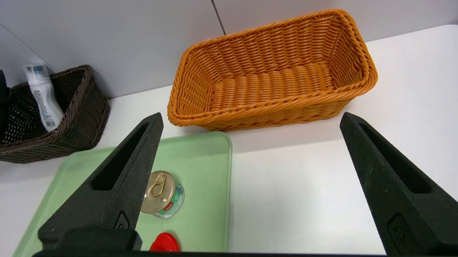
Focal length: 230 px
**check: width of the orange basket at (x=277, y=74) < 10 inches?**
Yes

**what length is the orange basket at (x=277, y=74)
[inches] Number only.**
11.8

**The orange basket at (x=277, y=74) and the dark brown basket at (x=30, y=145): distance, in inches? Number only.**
18.7

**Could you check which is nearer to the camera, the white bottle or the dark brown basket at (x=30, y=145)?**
dark brown basket

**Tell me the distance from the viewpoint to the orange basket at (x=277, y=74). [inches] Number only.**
17.7

